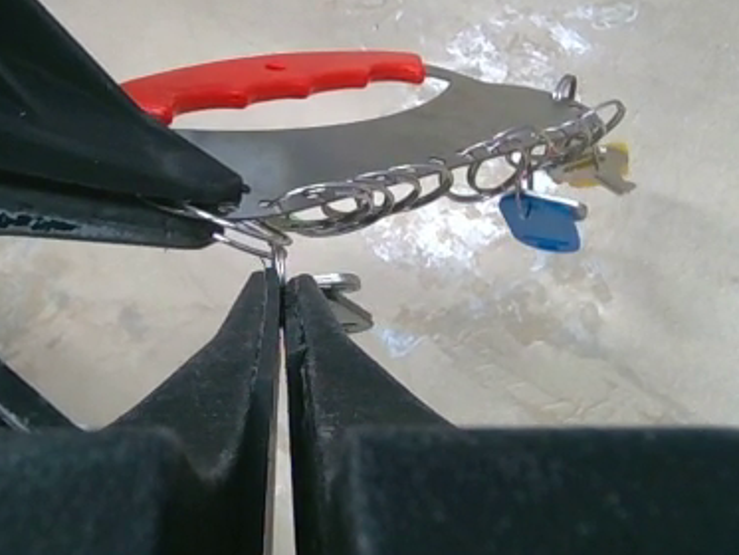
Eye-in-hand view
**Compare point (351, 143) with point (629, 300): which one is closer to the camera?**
Point (351, 143)

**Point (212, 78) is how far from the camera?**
196 mm

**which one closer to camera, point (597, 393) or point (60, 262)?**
Point (597, 393)

